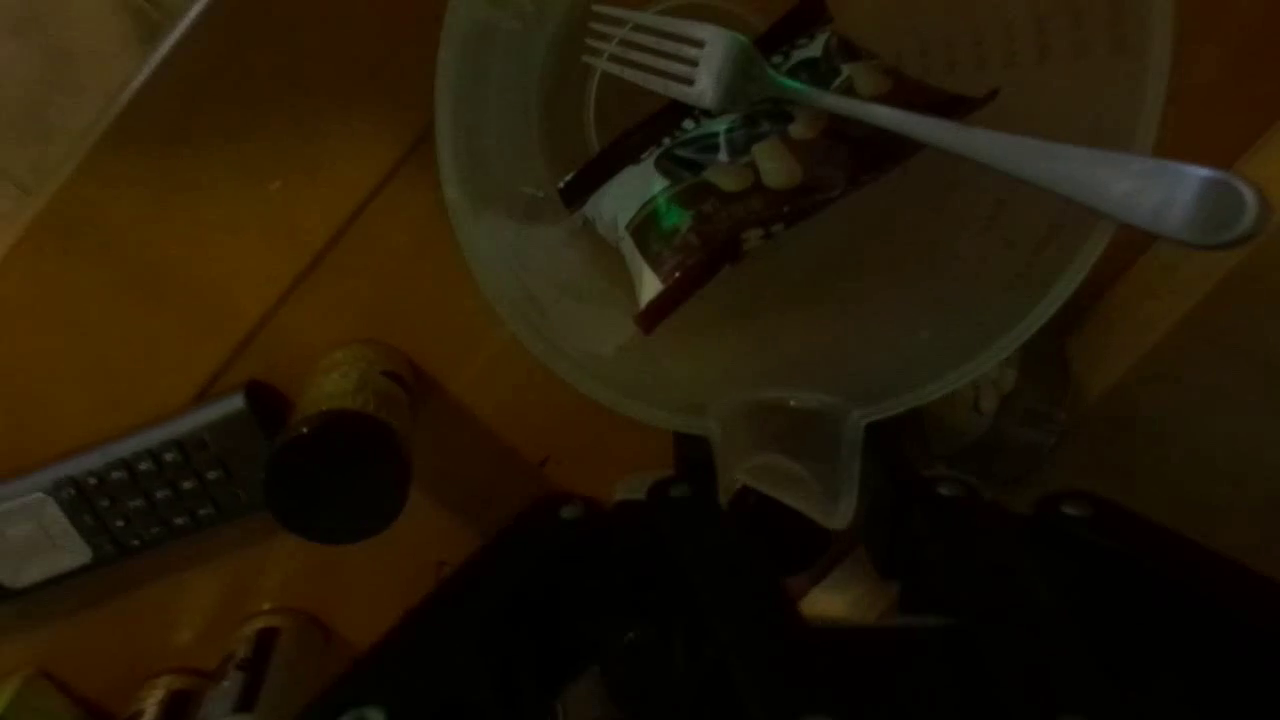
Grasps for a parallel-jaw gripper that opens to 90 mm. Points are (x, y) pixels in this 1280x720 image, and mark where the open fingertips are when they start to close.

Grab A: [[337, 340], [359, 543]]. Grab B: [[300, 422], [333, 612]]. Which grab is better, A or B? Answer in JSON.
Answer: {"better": "A", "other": "finger_hits_object"}

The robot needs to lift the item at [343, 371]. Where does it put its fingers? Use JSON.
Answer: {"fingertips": [[247, 425], [441, 465]]}

